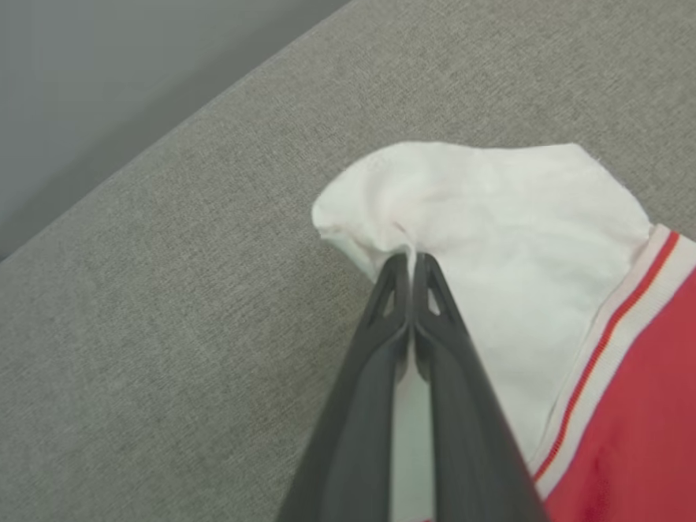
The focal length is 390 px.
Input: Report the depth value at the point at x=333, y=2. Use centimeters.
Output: 36.8
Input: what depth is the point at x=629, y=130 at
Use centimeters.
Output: 15.1
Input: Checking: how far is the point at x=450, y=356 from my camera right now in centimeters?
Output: 7.4
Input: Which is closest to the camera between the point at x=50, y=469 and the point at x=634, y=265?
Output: point at x=634, y=265
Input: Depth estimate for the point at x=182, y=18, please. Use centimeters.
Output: 33.7
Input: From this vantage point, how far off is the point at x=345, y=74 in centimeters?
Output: 18.8
